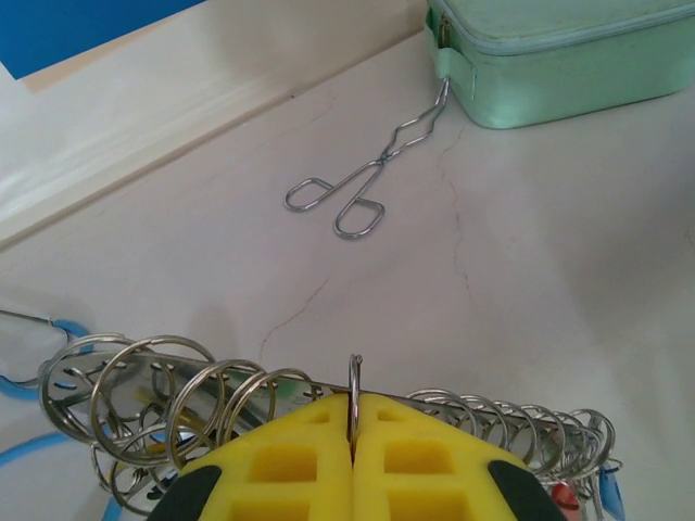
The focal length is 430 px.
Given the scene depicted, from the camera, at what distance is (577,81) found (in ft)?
1.277

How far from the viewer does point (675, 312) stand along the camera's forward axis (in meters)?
0.274

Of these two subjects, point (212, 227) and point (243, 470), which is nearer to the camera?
point (243, 470)

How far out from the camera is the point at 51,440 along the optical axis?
11.42 inches

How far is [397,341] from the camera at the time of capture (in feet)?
0.974

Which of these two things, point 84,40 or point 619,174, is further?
point 84,40

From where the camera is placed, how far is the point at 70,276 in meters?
0.403

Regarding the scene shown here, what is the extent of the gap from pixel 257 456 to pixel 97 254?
42.0 cm

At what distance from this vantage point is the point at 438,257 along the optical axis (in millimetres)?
338

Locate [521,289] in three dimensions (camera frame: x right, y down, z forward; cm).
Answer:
(12.5, 2.1, 30.6)

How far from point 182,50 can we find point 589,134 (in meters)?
0.440

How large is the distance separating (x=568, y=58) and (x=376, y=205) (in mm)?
212

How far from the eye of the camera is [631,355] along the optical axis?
261 millimetres

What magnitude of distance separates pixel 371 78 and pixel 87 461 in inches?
19.46

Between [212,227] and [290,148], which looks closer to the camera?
[212,227]

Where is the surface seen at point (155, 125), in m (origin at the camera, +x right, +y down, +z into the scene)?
(-0.230, -0.161, 0.507)

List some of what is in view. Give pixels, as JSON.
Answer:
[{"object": "keyring", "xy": [354, 404]}]

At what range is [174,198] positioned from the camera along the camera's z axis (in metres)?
0.455
